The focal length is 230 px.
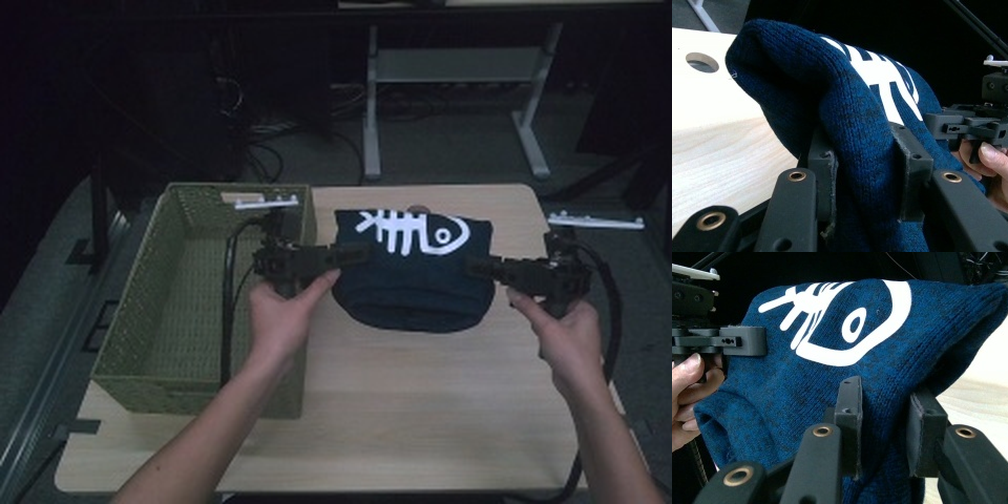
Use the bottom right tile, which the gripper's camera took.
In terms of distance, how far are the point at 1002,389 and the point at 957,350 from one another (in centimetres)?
25.5

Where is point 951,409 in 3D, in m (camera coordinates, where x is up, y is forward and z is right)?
(-0.043, 0.307, 0.156)

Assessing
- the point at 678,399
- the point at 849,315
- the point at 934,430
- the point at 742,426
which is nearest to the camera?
the point at 934,430

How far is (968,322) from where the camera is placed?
3.03 inches

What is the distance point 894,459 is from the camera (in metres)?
0.086

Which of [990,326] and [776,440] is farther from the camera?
[776,440]

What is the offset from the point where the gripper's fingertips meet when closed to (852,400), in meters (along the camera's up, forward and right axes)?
(-0.001, -0.033, -0.013)

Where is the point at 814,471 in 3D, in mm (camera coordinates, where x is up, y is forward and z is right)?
(-21, 52, -6)

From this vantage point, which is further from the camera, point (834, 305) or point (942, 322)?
point (834, 305)

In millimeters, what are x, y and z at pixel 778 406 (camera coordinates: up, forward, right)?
(-19, 155, -40)

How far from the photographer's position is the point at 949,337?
0.253 ft

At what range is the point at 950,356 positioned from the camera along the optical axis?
0.308ft

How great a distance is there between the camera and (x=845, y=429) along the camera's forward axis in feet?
0.234

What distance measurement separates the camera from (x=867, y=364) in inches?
3.90

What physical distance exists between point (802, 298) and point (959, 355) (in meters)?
0.137

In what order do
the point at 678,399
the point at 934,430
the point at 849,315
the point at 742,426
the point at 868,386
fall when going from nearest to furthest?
the point at 934,430, the point at 868,386, the point at 849,315, the point at 742,426, the point at 678,399

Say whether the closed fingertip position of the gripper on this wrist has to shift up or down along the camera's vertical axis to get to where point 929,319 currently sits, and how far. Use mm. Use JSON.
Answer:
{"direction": "up", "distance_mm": 28}

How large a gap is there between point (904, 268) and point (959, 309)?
150.7 centimetres

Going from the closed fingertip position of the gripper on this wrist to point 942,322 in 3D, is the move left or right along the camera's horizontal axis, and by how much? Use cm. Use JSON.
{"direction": "right", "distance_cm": 1.8}

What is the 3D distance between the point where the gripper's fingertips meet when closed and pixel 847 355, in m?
0.025

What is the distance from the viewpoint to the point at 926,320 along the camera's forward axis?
0.272ft

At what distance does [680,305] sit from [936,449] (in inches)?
10.51

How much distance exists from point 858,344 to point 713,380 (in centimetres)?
17.9

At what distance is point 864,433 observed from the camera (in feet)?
0.283

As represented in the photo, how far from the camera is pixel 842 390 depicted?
8.5 centimetres

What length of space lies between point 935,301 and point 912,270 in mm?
1533

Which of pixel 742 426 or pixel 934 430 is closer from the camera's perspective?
pixel 934 430
